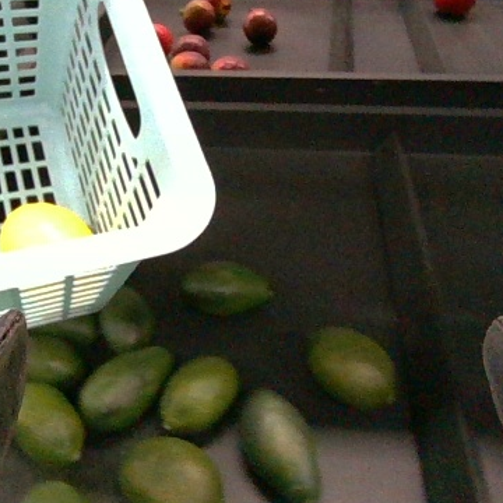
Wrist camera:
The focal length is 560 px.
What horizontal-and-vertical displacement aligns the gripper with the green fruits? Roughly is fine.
1 cm to the left / 30 cm down
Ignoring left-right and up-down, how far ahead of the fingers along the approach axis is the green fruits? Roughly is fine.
25 cm
